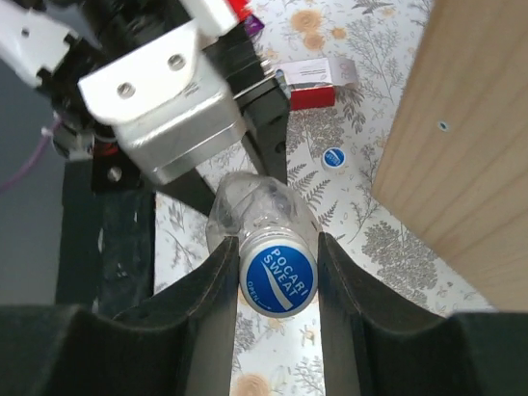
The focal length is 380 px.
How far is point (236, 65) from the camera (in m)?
0.133
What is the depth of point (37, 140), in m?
0.543
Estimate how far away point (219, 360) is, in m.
0.097
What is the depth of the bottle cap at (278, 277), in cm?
13.3
